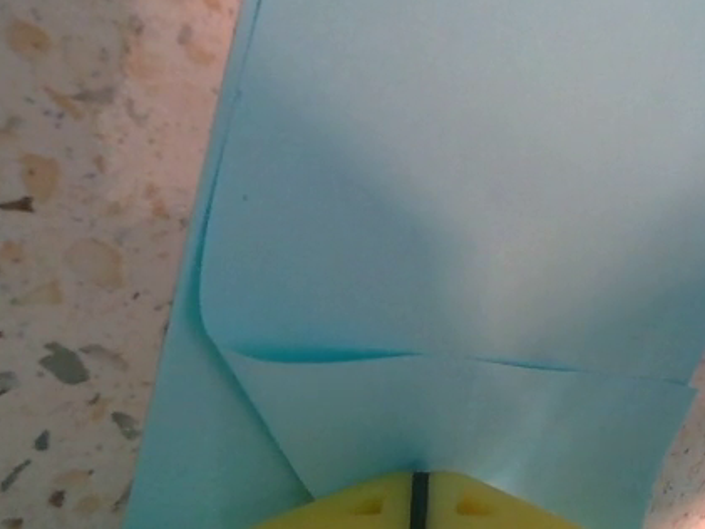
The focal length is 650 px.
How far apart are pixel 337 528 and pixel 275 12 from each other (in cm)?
5.5

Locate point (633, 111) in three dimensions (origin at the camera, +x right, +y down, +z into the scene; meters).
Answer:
(0.041, -0.023, 0.092)

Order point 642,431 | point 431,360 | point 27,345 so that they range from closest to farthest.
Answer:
point 27,345, point 431,360, point 642,431

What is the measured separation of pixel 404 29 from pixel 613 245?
50mm

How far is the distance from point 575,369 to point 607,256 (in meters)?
0.019

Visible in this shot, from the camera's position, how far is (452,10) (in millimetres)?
74

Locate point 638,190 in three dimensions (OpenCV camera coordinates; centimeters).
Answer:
(4.5, -1.2, 9.8)

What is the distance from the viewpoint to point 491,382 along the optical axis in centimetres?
9.5

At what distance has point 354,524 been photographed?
7.4 cm

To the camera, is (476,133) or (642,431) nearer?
(476,133)

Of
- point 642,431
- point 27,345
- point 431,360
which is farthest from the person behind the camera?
point 642,431

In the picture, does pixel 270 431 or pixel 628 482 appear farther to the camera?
pixel 628 482

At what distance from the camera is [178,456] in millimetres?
74

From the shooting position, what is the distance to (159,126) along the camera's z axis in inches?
2.47

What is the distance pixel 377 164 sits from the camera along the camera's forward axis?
7.5 centimetres

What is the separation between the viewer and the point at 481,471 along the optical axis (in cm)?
9.9

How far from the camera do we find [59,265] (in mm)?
62

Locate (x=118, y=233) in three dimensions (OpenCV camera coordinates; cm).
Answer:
(-2.2, -0.3, 6.4)

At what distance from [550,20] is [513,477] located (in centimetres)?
6.9

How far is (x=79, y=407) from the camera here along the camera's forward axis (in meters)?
0.067

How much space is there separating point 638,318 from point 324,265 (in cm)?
6.2

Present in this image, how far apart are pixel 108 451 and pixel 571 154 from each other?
0.225 ft
